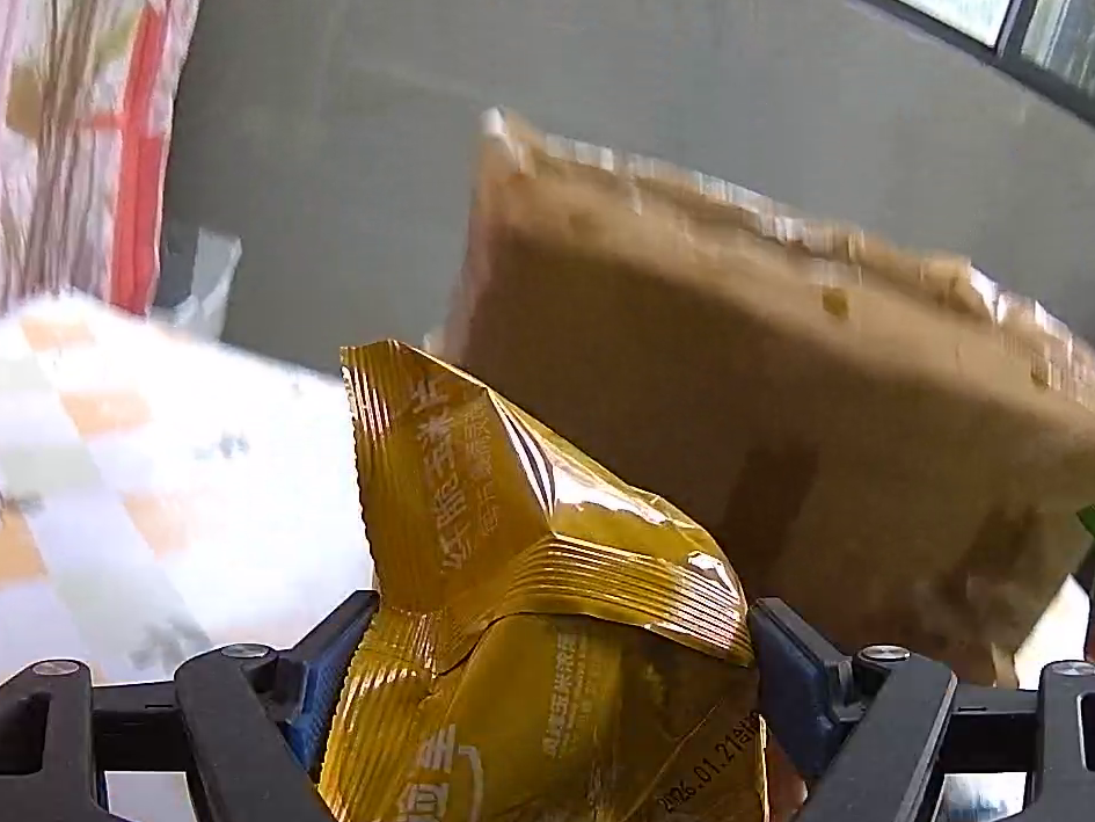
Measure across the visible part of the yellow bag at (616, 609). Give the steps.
Real span ≈ 5.7 cm
Edges: (379, 602), (748, 613)
Span in pixels = √((748 - 379)² + (613 - 602)²) = 369 px
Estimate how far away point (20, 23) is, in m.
0.458
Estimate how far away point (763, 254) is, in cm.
27.8
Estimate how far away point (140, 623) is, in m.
0.341
